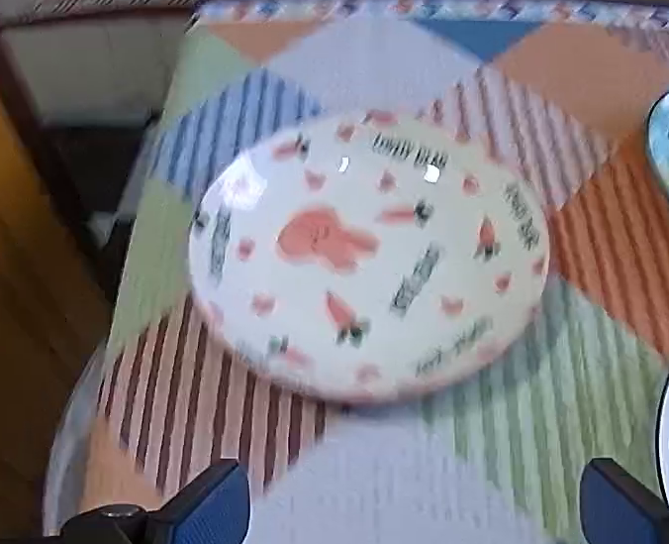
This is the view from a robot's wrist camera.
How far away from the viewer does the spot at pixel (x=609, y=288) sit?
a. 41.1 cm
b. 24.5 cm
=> a. 41.1 cm
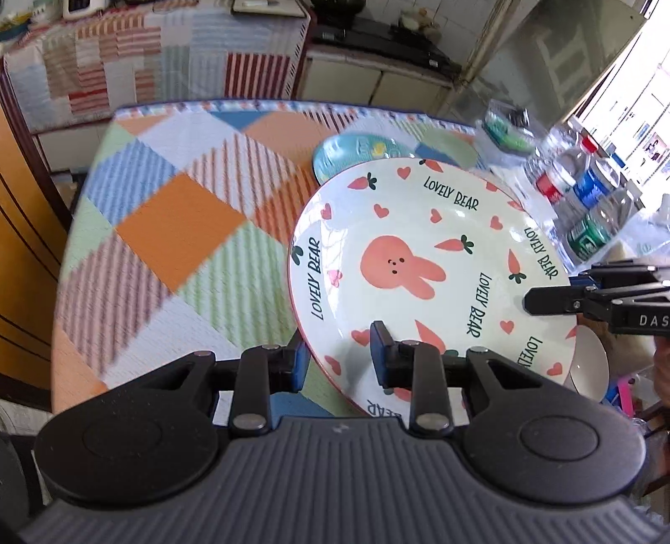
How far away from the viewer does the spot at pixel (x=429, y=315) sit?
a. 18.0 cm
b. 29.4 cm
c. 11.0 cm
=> a. 18.0 cm
